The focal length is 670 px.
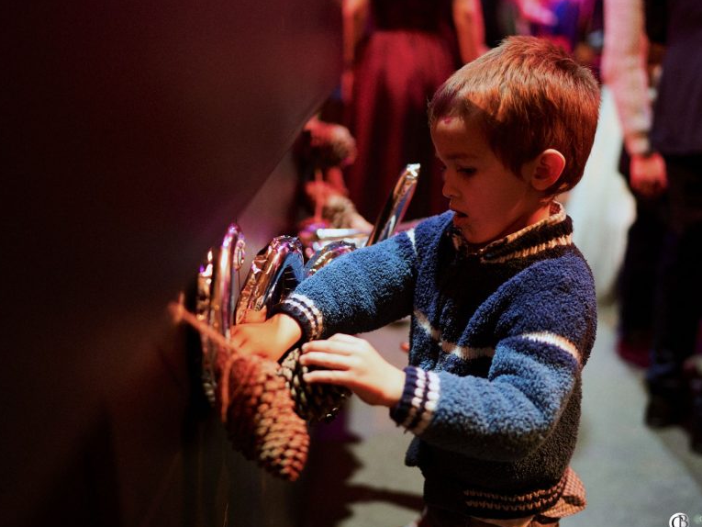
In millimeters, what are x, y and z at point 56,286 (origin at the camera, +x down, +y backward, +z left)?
(9, -272, 117)

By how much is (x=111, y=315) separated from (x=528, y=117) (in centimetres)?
32

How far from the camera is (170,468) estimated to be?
420 mm

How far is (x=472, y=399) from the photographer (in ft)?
1.41

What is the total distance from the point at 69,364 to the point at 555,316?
1.08ft

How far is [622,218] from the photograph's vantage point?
221cm

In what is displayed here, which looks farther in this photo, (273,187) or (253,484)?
(273,187)

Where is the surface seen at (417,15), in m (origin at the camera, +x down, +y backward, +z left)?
(-0.59, -1.59, -0.16)

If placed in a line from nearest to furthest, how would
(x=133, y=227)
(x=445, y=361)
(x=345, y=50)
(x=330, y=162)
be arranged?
1. (x=133, y=227)
2. (x=445, y=361)
3. (x=330, y=162)
4. (x=345, y=50)

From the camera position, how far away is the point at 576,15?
2760 mm

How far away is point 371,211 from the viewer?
4.11 feet

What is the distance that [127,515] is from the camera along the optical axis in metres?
0.36

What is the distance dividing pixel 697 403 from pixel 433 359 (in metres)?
1.06

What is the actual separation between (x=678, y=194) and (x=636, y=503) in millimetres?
602

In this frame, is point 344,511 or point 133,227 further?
point 344,511

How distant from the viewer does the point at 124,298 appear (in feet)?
1.05

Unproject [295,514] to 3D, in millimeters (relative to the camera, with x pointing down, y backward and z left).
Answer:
(358, -966, 78)

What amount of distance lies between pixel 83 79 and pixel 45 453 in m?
0.16

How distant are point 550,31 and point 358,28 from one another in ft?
4.90

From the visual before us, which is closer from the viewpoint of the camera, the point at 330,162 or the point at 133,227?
the point at 133,227

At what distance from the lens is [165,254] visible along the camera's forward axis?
358 mm

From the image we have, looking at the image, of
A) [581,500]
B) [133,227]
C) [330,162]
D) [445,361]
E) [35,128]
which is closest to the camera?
[35,128]

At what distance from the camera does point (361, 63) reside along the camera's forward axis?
5.36 feet
